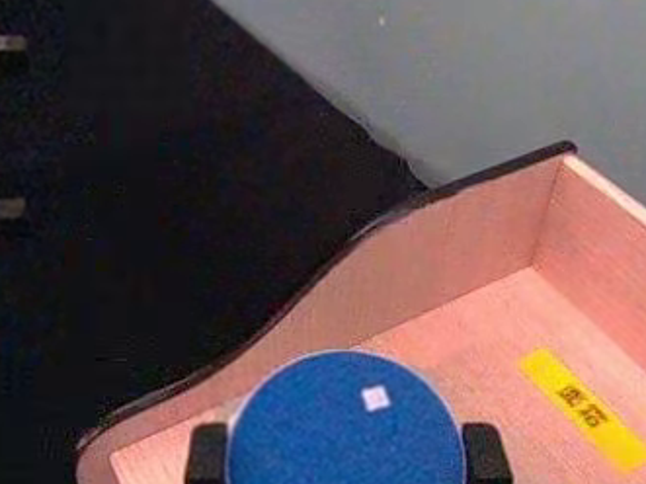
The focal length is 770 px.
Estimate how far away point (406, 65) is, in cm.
46.4
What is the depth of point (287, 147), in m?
0.500
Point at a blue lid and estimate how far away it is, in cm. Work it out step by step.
Location: (346, 463)
Edges: (227, 467), (463, 467)
Size in pixels = 463 - 227 = 236 px
Physical size: about 4.6 cm
Distance = focal length * physical size / size in pixels = 770 * 4.6 / 236 = 15.0 cm
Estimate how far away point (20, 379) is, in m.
0.359
